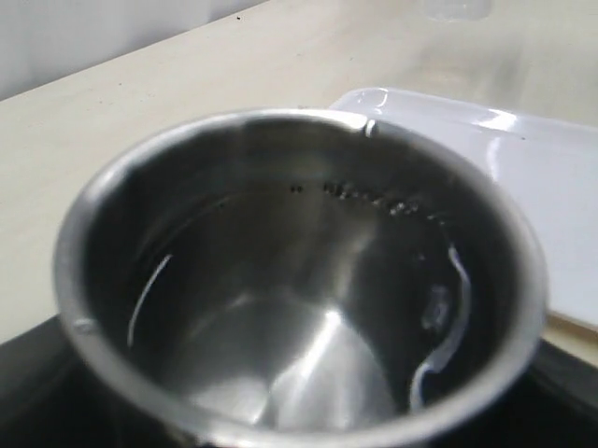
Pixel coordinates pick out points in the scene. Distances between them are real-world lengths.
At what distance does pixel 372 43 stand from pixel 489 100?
7.07 inches

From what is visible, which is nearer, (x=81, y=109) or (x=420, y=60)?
(x=81, y=109)

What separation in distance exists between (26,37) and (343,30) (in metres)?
0.34

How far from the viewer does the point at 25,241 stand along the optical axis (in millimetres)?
239

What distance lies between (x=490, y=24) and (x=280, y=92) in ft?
1.07

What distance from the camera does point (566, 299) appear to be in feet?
0.67

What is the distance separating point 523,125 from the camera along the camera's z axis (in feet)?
1.10

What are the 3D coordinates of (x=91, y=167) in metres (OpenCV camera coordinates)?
(-0.133, -0.023, 0.300)

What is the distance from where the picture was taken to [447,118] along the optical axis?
1.146ft

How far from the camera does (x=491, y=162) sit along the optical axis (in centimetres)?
29.9

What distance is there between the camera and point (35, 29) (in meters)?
0.41

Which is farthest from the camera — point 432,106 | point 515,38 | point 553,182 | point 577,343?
point 515,38

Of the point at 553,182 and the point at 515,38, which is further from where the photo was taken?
the point at 515,38

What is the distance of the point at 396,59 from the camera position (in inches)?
18.56

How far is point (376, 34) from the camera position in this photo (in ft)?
1.78

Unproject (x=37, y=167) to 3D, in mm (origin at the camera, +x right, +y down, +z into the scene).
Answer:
(-168, -23, 301)

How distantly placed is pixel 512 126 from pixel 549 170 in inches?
2.20
